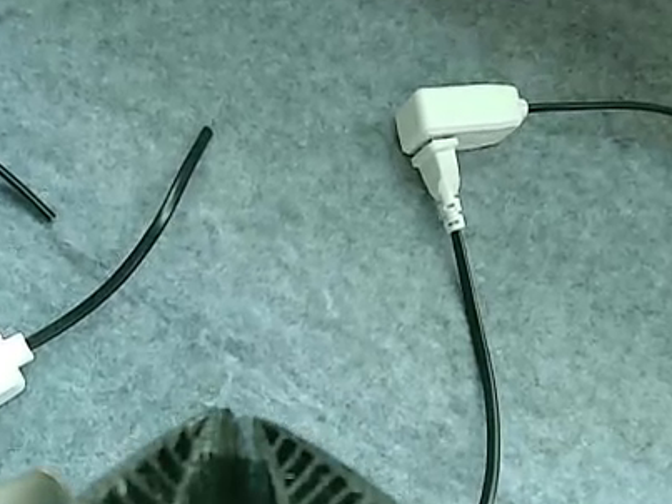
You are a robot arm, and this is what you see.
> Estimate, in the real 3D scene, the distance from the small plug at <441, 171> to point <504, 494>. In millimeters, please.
136
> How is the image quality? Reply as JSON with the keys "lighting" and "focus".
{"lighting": "adequate, with a cool tint", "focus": "slightly soft"}
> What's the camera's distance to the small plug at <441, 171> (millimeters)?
325
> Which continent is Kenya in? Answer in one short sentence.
Kenya is in Africa.
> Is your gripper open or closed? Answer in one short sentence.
My gripper looks closed, with its fingertips together.
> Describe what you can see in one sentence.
Black cables with white connectors lie on a mottled blue-grey surface, with dark ribbed gripper fingers at the bottom edge.
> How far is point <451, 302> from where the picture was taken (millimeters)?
328
